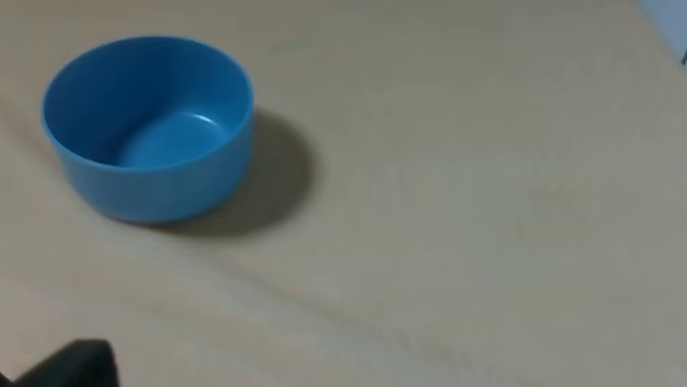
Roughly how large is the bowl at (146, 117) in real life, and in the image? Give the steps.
Physical size ≈ 10.7 cm
Opposite edges: (45, 130), (251, 130)
Size in pixels = 251 - 45 = 206 px
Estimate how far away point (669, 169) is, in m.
0.542
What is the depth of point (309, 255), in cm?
46.9
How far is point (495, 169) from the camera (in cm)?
52.8
